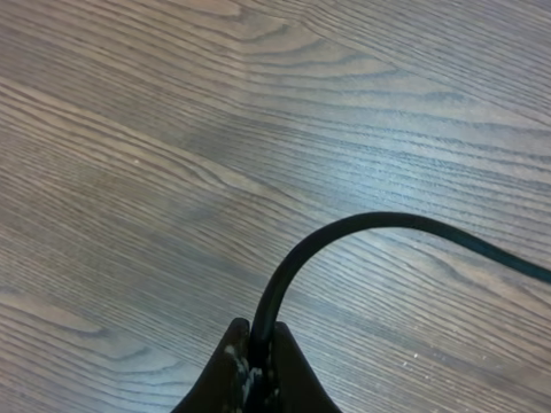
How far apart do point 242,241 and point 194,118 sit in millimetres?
106

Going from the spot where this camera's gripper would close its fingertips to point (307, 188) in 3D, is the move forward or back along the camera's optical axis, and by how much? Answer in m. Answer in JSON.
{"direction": "forward", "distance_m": 0.202}

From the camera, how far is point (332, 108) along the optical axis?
29.5 centimetres

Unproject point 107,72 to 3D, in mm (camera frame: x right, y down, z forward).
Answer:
(-136, -108, 296)

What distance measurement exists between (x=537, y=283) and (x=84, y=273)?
365 mm

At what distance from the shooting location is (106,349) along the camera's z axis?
0.996 feet

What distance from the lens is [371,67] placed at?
29.4 centimetres

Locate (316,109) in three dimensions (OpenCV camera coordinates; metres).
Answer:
(0.032, -0.076, 0.295)

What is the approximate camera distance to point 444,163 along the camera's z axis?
0.295m

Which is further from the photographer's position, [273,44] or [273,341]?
[273,44]

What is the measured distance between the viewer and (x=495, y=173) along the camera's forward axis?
295mm

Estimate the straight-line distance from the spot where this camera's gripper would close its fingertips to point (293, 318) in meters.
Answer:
0.214

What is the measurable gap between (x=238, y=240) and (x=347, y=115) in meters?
0.131

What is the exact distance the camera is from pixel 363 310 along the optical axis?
30.0 cm

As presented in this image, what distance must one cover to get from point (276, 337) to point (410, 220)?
242mm

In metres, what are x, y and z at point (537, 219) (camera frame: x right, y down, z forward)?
(0.206, 0.010, 0.296)

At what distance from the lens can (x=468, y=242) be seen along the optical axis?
297mm

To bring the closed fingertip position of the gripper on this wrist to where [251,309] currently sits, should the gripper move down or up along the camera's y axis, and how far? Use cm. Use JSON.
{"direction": "down", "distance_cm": 4.9}

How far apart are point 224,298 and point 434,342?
172 mm

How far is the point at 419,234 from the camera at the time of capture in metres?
0.297

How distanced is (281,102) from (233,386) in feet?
0.852

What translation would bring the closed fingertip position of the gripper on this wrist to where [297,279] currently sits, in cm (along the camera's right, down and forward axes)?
(2.1, 2.4, 20.4)

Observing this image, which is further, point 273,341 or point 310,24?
point 310,24

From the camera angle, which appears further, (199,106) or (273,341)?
(199,106)

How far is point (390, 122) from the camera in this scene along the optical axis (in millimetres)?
295
